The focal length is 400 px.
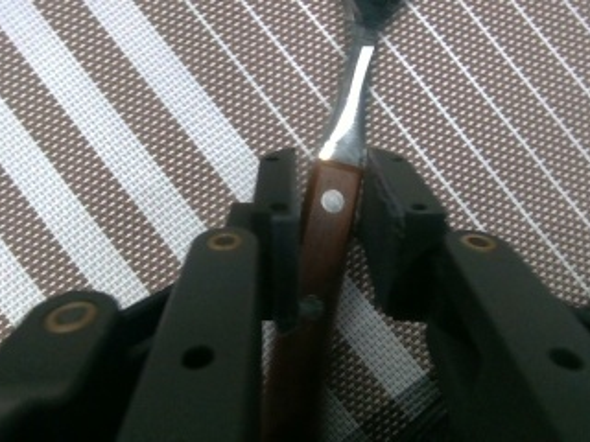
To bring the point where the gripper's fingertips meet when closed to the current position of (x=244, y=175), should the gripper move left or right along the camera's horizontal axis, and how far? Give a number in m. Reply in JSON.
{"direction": "left", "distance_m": 0.020}

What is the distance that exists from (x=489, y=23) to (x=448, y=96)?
26 millimetres

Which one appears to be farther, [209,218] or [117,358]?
[209,218]

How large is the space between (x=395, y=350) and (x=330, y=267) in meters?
0.03

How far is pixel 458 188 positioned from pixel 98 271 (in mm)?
97

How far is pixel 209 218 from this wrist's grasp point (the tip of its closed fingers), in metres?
0.03

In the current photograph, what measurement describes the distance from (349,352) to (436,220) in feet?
0.15

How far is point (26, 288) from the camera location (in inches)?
4.02

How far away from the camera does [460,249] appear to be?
0.244 feet

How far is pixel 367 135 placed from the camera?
0.354ft

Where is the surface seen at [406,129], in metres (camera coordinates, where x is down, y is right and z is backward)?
(-0.025, 0.031, -0.109)

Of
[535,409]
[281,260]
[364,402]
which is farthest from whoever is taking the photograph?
[364,402]

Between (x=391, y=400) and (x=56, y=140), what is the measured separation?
0.363ft

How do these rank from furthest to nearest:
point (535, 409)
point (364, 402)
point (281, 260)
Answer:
point (364, 402), point (281, 260), point (535, 409)

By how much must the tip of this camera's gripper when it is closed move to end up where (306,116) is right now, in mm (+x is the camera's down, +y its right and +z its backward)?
(-24, -4, -1)

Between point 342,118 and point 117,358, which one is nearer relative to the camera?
point 117,358

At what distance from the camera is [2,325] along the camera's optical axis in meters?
0.10

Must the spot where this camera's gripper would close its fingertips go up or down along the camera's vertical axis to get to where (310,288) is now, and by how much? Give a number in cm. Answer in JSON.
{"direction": "down", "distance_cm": 2.0}

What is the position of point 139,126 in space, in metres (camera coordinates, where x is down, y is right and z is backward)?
(-0.025, -0.041, -0.107)

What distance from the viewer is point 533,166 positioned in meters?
0.11

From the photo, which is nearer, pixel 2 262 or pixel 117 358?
pixel 117 358

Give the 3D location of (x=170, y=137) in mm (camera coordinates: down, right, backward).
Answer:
(-22, -33, -107)

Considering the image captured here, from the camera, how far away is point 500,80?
111 millimetres

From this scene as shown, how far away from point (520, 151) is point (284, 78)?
68mm

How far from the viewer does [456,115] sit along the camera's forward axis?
109 mm

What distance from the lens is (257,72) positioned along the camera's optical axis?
109 millimetres

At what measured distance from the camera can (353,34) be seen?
110 millimetres
